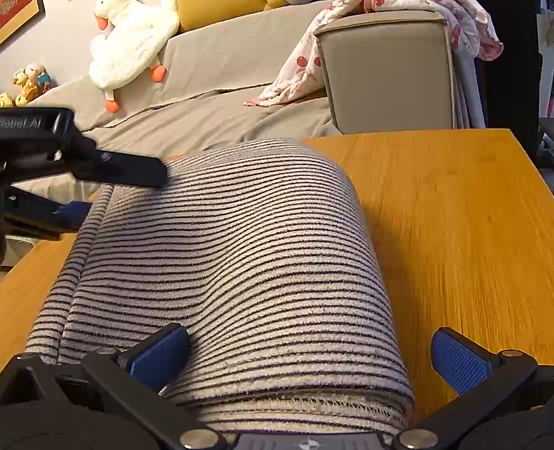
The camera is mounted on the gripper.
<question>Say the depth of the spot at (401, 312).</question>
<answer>~18.9 cm.</answer>
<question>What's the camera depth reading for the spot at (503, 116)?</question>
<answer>~104.7 cm.</answer>
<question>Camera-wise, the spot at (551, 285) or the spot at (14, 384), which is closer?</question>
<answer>The spot at (14, 384).</answer>
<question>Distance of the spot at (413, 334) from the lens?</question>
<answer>~17.4 cm.</answer>
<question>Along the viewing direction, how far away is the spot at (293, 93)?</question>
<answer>~87.1 cm.</answer>
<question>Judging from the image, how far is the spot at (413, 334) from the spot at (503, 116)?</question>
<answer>~118.8 cm.</answer>
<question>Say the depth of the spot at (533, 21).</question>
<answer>~85.0 cm.</answer>
